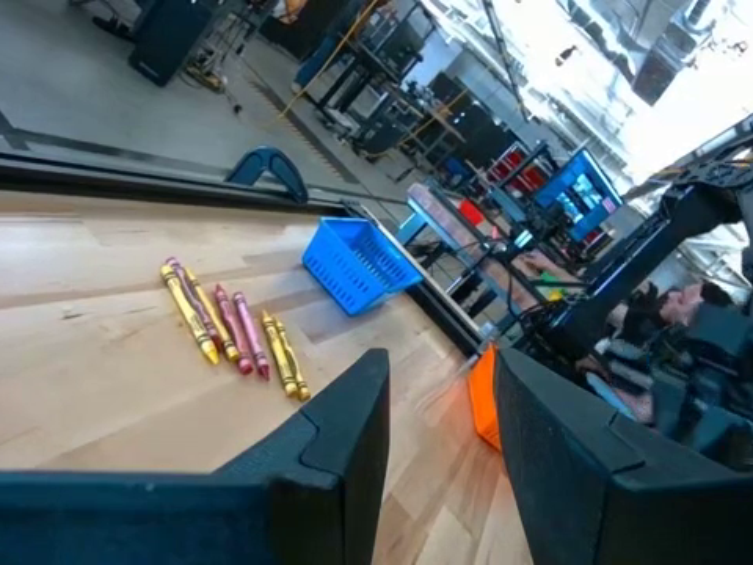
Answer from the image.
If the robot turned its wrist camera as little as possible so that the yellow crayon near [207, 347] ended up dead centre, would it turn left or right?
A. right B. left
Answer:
B
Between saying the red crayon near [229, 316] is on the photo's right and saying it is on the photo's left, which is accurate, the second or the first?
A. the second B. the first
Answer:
A
